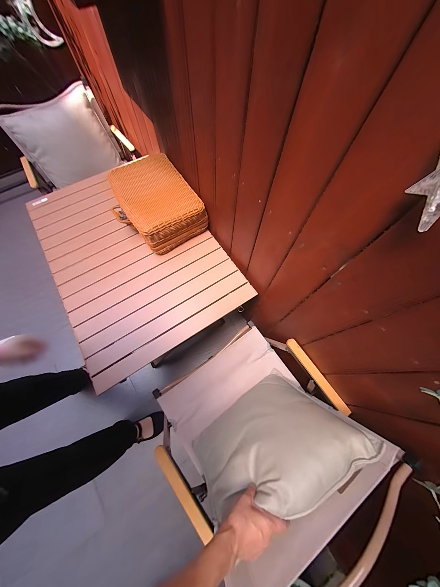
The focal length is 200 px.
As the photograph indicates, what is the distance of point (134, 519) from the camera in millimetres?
859

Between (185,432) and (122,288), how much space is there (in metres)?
0.565

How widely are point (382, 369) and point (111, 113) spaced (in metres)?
1.594

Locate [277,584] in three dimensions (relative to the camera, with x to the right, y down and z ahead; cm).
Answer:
(11.2, 56.8, 39.4)

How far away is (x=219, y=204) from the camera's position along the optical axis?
0.670 m

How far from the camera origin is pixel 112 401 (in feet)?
3.206

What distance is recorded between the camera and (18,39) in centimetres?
83.5

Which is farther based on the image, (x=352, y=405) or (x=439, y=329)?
(x=352, y=405)

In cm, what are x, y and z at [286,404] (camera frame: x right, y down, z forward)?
(19.6, 32.7, 59.7)

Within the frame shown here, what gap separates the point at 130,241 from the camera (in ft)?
2.602

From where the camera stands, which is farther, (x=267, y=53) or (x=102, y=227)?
(x=102, y=227)

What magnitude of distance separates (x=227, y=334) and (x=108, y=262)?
68.5cm

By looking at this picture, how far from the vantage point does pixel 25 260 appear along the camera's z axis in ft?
4.059

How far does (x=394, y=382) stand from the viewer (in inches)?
16.23

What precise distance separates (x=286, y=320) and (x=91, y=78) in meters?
1.425

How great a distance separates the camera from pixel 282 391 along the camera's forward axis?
2.170ft

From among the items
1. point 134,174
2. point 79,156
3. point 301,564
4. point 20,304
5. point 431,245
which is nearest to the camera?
point 431,245

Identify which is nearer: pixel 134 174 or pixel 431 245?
pixel 431 245

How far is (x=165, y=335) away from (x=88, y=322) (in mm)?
267

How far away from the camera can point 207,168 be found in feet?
1.970

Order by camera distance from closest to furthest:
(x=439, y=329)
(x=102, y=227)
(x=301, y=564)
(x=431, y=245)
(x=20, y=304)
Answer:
(x=431, y=245)
(x=439, y=329)
(x=301, y=564)
(x=102, y=227)
(x=20, y=304)

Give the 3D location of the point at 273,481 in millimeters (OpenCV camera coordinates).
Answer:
(114, 403, 434)

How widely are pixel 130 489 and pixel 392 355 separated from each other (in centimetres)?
117.0
